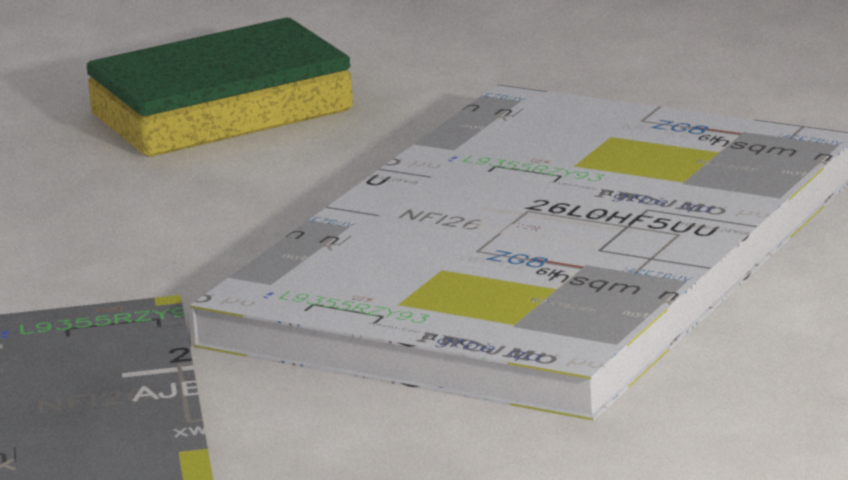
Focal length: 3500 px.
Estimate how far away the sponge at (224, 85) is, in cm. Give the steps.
Actual size ~ 10.9 cm
Endpoints: (94, 114), (349, 58)
Apparent size = sqrt((349 - 94)**2 + (114 - 58)**2) = 261 px
Depth = focal length * actual size / apparent size = 3500 * 10.9 / 261 = 146.2 cm
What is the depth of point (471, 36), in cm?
152.0
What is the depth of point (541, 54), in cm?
149.4
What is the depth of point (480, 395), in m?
1.187
